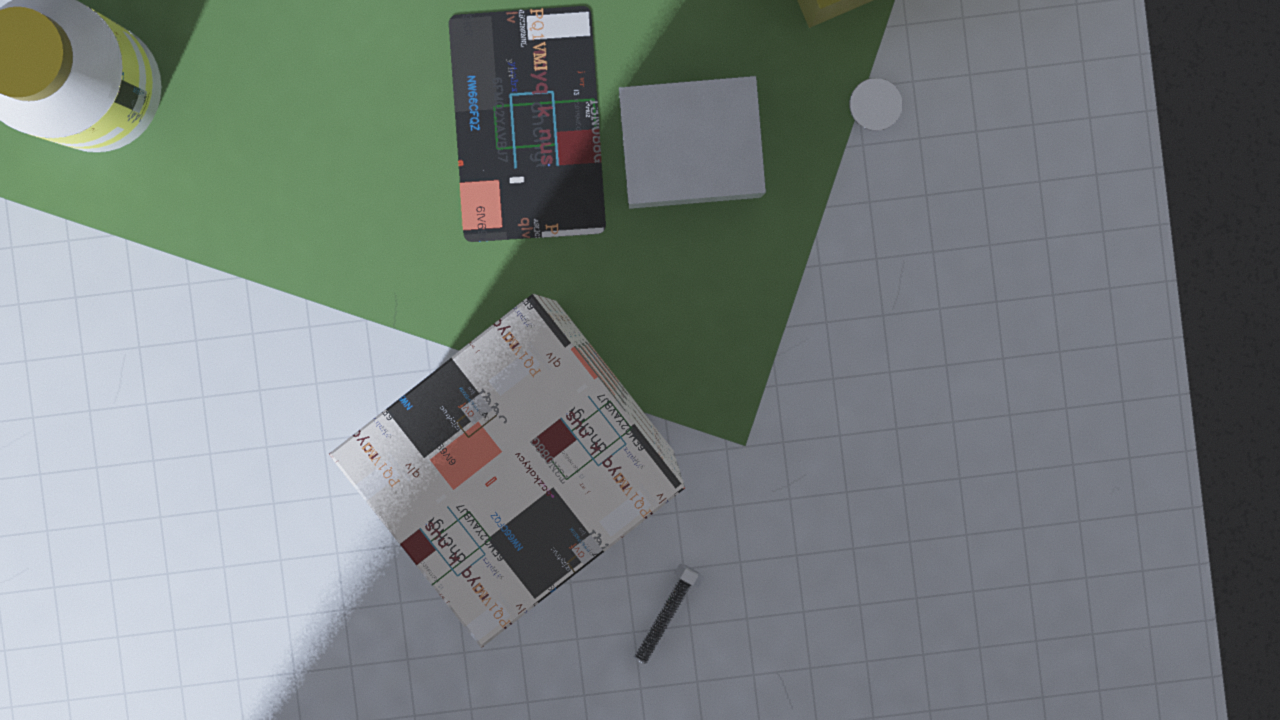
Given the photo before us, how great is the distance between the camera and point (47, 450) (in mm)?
819

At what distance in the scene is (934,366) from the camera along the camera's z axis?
0.820 m

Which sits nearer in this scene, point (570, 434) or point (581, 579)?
point (570, 434)

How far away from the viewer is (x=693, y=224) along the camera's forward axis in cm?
81.8

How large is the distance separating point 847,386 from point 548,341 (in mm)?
221

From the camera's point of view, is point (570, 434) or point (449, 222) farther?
point (449, 222)

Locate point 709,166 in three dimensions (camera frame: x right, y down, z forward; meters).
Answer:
(0.025, -0.070, 0.787)

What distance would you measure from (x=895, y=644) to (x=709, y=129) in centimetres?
20.8

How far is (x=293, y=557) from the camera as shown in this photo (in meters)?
0.820

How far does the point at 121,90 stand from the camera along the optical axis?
758 mm

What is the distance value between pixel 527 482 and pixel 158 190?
26.1cm

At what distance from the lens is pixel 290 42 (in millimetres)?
816

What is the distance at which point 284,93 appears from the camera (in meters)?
0.816

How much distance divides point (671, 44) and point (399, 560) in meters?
0.221

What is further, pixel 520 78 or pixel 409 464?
pixel 520 78

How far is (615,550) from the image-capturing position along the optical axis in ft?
2.692

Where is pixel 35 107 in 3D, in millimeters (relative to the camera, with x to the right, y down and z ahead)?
(-204, -85, 730)
